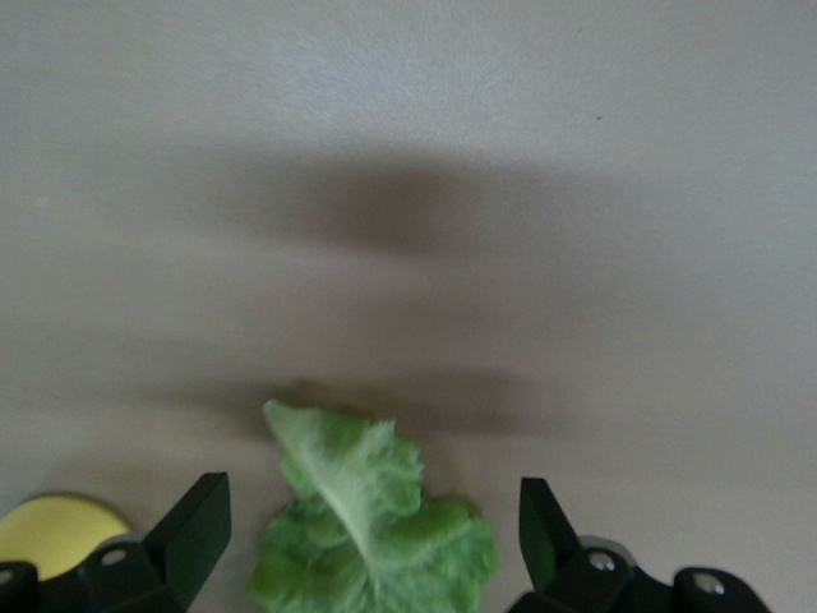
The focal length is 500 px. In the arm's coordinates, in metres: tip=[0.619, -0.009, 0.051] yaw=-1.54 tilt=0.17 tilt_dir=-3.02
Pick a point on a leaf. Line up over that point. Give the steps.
Leaf: pixel (370, 529)
Going straight down, the gripper lands at: (382, 428)
Gap right in the image ≈ -0.006 m
Gap up in the image ≈ -0.048 m
Image right, in the arm's axes = (cos(yaw), sin(yaw)) = (cos(-1.54), sin(-1.54)) = (0.031, -1.000)
Image up, in the arm's axes = (-sin(yaw), cos(yaw)) = (1.000, 0.031)
Move = gap right × image right + gap up × image up = -0.006 × (0.031, -1.000) + (-0.048) × (1.000, 0.031) = (-0.048, 0.005) m
Goal = tip + move = (0.619, -0.009) + (-0.048, 0.005) = (0.571, -0.004) m
Distance to move = √((-0.048)² + 0.005²) = 0.048 m
Lined up before moving (within 0.02 m)? 0.048 ≥ 0.02, so no
